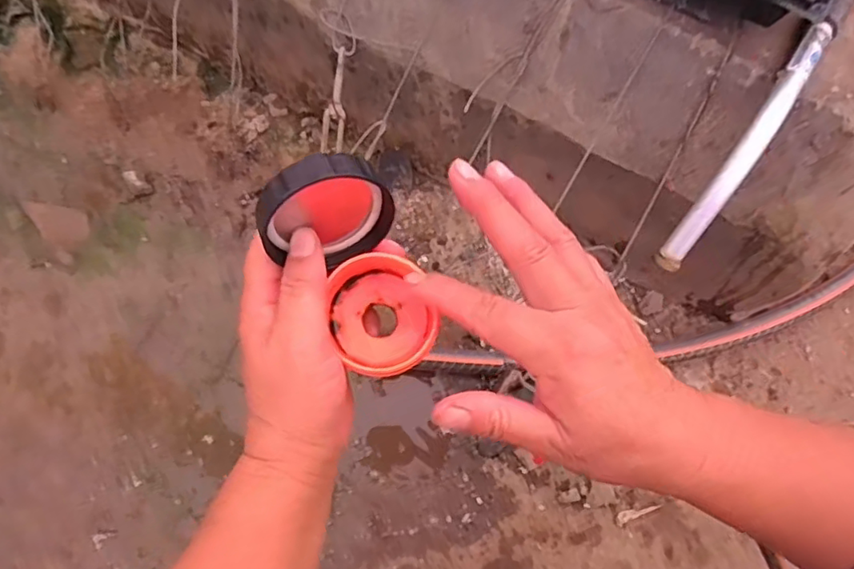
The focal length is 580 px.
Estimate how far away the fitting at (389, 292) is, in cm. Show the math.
Edge pixels: (381, 251), (381, 378)
True size ≈ 6.4 cm
Size in the image = 378 - 251 = 127 px
Depth = focal length * true size / size in the image = 580 * 6.4 / 127 = 29.2 cm
